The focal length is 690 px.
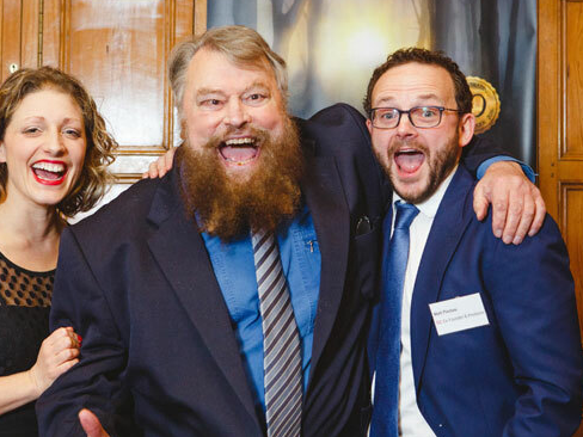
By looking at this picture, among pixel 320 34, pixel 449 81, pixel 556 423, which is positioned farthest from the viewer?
pixel 320 34

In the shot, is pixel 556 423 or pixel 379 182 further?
pixel 379 182

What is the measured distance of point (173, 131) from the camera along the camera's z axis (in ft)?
11.3

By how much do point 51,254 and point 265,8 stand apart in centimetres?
177

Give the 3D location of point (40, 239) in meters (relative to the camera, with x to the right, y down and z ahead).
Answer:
(-0.84, 0.07, 2.27)

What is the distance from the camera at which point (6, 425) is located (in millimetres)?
2021

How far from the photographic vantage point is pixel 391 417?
5.87 feet

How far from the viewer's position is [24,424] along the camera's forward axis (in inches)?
80.2

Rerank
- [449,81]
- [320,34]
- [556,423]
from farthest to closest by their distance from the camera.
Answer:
[320,34], [449,81], [556,423]

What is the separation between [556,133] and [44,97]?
2.46m

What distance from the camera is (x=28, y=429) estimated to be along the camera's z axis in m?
2.04

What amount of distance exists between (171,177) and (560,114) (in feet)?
7.44

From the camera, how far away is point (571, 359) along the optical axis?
165 cm

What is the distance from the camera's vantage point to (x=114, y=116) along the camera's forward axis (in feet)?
11.3

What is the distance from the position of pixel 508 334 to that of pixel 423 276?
0.83 feet

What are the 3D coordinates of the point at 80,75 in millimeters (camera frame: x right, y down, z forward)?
(-1062, -719, 3439)

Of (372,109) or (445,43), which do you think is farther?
(445,43)

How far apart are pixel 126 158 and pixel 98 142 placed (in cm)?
103

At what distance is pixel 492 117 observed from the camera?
135 inches

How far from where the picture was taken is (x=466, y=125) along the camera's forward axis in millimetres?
2036

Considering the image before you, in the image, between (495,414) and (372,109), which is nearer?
(495,414)

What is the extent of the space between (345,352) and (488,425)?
0.39m

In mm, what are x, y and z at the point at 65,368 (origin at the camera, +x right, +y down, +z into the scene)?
(-620, 411, 1848)
